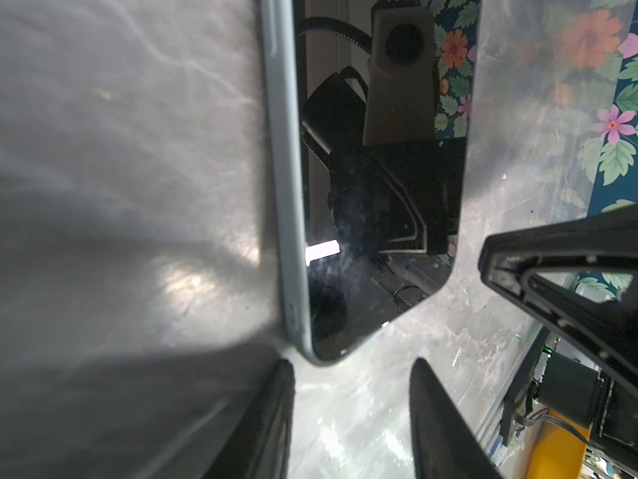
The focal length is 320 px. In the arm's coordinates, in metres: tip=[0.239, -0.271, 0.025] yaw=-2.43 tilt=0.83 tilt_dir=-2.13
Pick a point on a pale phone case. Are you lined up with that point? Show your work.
Pale phone case: at (282, 153)
Spot straight below the gripper: (351, 380)
Gap right in the image ≈ -0.012 m
Gap up in the image ≈ 0.062 m
Image right, in the arm's axes = (cos(yaw), sin(yaw)) = (cos(-2.43), sin(-2.43)) = (-0.757, -0.653)
Image up, in the arm's axes = (-sin(yaw), cos(yaw)) = (0.653, -0.757)
Move = gap right * image right + gap up * image up = -0.012 * (-0.757, -0.653) + 0.062 * (0.653, -0.757) = (0.050, -0.039) m
New position = tip + move = (0.239, -0.271) + (0.050, -0.039) = (0.289, -0.310) m
Length of the move = sqrt(0.050^2 + (-0.039)^2) = 0.063 m
Lined up (within 0.02 m)? 0.063 >= 0.02, so no
